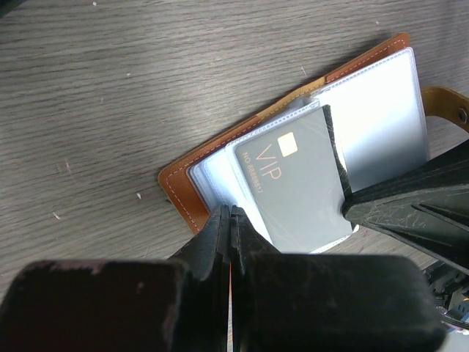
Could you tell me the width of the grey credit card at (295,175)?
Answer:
Approximately 0.053 meters.
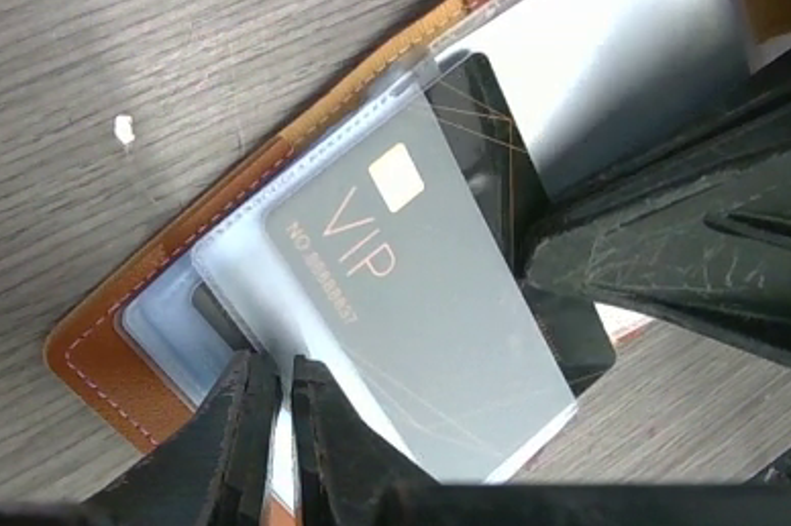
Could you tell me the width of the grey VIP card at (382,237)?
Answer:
Approximately 0.039 meters.
